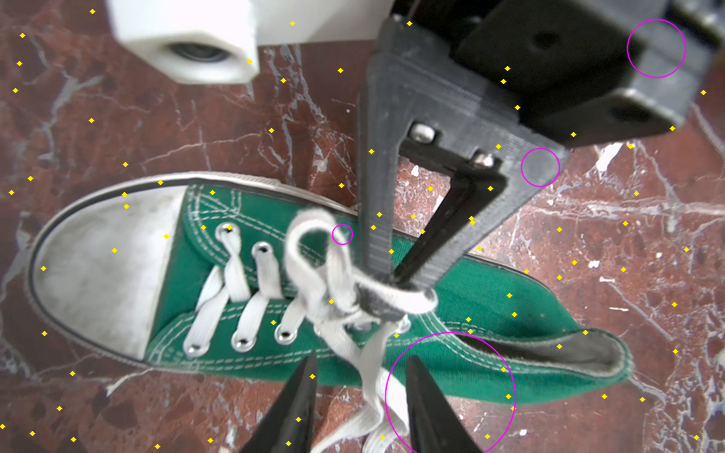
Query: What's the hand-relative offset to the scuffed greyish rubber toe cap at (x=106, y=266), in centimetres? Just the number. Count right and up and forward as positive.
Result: (-10.0, 2.9, 2.4)
